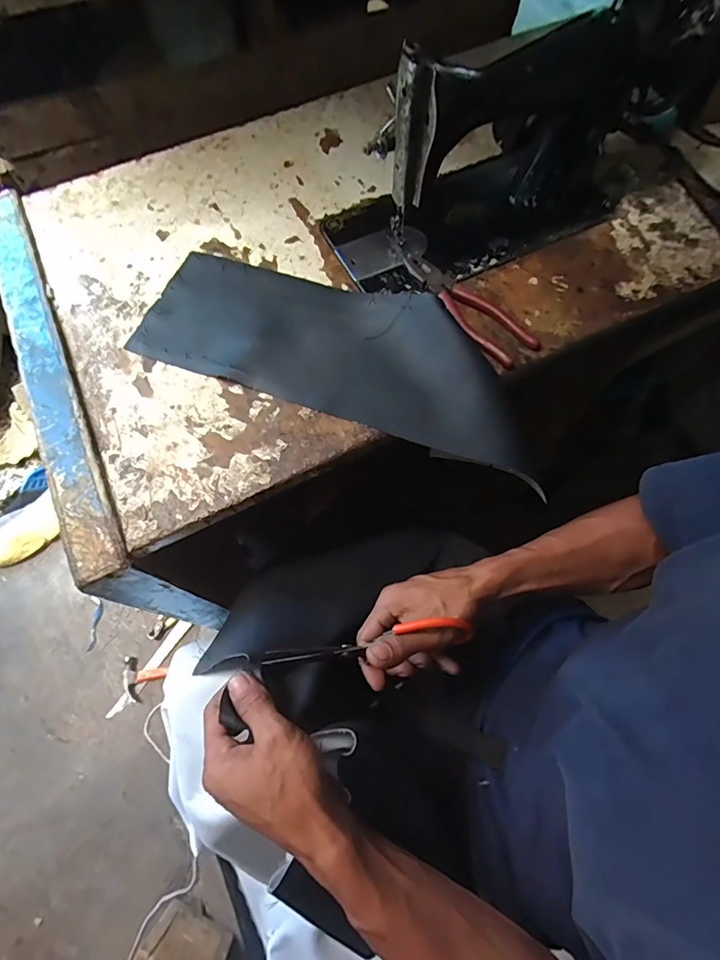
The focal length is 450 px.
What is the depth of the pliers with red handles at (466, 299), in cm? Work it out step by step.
Endpoints: (410, 251), (532, 351)
Real size: about 19.1 cm
Apparent size = sqrt((532 - 410)^2 + (351 - 251)^2) = 158 px
Distance from the camera = focal length * real size / apparent size = 450 * 19.1 / 158 = 54.4 cm
